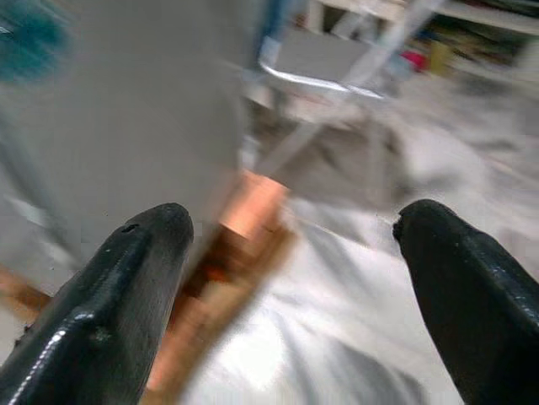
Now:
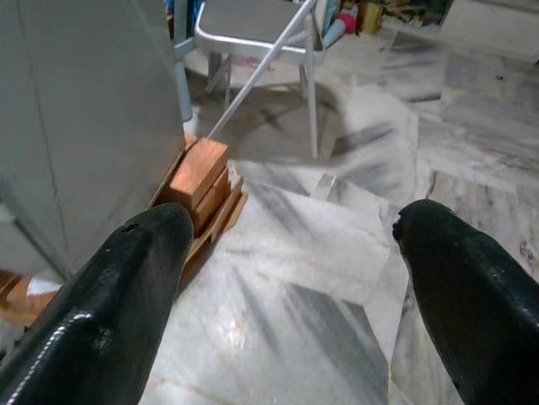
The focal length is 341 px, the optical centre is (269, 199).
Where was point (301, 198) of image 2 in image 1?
[356, 246]
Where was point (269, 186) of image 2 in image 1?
[323, 229]
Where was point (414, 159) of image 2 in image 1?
[483, 214]
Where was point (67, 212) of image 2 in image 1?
hidden
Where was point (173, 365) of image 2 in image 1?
out of view
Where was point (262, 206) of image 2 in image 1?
[313, 250]
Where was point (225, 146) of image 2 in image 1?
[278, 184]
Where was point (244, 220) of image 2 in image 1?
[294, 264]
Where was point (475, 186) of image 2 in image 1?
out of view
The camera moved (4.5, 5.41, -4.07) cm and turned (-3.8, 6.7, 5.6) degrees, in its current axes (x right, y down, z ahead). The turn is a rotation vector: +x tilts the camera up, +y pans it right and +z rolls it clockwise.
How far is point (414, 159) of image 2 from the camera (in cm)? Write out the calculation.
Match in image 1: (483, 214)
Lens distortion: small
Corrected for the turn = (483, 214) rotated by (3.8, -6.7, -5.6) degrees = (431, 173)
Disparity in x = 431 − 414 = 17 px
Pixels from centre = 431 − 269 = 162 px
Depth = (focal length × move right − pixels from centre × move ahead) / disparity = (341 × 4.5 − 162 × (-4.07)) / 17 = (1534.5 − (-659.34)) / 17 = 2193.84 / 17 = 129.0 cm
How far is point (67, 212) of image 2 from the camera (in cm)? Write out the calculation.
Match in image 1: hidden, so can't triangulate
Depth ≈ 50.6 cm
